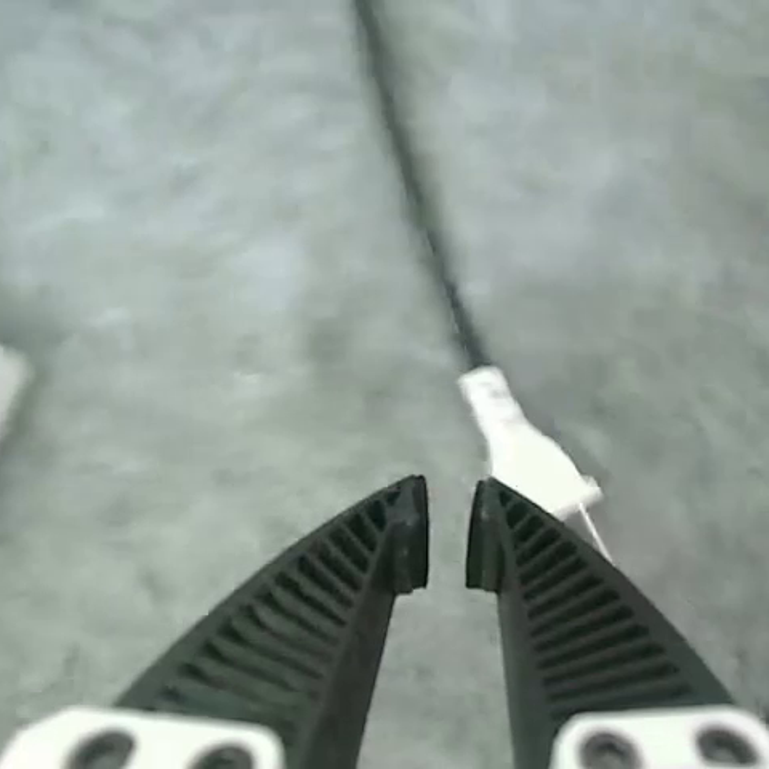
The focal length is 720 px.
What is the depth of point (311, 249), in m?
0.179
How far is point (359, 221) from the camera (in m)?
0.180
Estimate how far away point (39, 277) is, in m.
0.176
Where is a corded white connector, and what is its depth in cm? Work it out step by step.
Pixel: (531, 463)
Opposite edges: (458, 380), (608, 555)
Span in the image = sqrt((608 - 458)**2 + (555 - 380)**2) = 230 px
Real span ~ 5.9 cm
Depth = focal length * real span / span in the image = 720 * 5.9 / 230 = 18.5 cm
